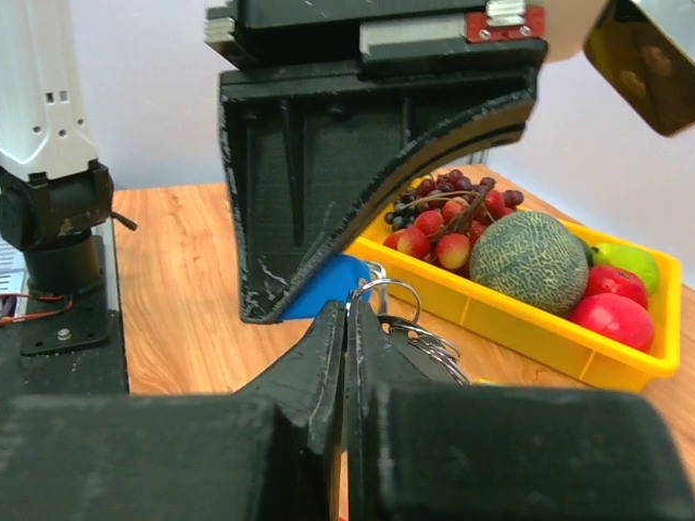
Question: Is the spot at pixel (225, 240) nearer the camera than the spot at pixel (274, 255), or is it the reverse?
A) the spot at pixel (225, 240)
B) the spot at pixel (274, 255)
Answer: B

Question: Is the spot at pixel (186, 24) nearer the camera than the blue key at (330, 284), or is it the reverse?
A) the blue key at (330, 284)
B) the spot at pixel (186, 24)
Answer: A

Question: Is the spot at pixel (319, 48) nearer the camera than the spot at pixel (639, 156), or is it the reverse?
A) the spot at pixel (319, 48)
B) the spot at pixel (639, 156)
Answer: A

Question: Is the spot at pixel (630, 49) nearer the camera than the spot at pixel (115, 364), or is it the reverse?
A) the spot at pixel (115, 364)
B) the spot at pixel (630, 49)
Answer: B

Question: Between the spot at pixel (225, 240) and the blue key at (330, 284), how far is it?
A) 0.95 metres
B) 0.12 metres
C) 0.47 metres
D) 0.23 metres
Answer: C

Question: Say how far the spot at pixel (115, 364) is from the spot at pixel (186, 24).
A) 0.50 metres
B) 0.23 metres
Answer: A

